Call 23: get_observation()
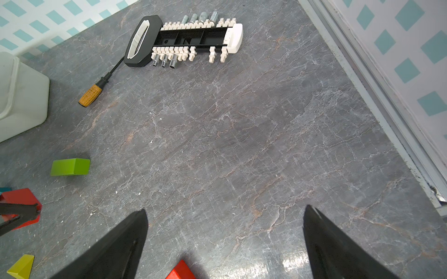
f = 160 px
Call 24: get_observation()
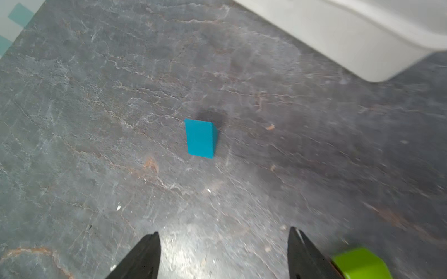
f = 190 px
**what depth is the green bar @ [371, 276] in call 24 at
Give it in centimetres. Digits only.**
14.0

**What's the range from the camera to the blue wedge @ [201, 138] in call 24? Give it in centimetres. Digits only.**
19.1

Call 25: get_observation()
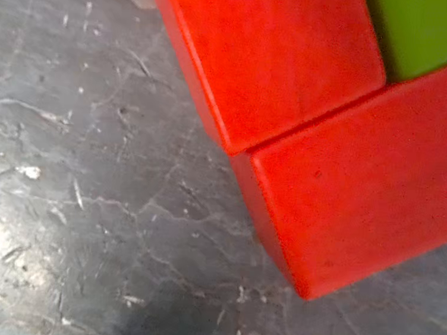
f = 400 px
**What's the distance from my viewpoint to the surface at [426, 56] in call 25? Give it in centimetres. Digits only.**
7.5

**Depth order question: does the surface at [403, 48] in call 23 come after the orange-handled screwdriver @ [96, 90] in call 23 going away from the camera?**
No

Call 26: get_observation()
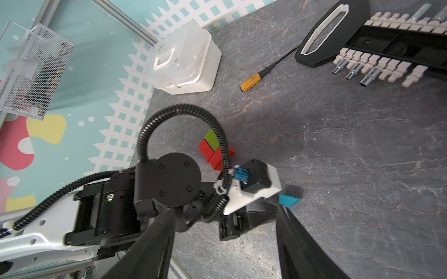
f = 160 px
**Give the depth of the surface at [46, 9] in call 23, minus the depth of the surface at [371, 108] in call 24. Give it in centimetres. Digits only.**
24.5

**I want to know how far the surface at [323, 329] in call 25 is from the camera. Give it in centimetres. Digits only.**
11.6

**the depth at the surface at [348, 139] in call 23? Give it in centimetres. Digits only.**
24.4

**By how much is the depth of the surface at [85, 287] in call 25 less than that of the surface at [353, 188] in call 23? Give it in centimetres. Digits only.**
12.7

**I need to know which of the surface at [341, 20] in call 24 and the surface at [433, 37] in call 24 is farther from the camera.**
surface at [341, 20] in call 24

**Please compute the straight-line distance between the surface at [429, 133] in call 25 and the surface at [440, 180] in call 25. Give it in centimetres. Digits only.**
0.8

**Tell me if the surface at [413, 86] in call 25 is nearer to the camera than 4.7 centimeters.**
No

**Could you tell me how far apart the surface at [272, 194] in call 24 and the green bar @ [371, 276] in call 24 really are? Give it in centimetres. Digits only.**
8.9

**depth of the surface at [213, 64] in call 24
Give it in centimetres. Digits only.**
22.2

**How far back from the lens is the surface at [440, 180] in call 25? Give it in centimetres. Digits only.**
8.0

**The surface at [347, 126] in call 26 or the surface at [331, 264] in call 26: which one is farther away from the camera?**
surface at [347, 126] in call 26

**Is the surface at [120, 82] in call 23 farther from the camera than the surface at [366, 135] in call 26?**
Yes

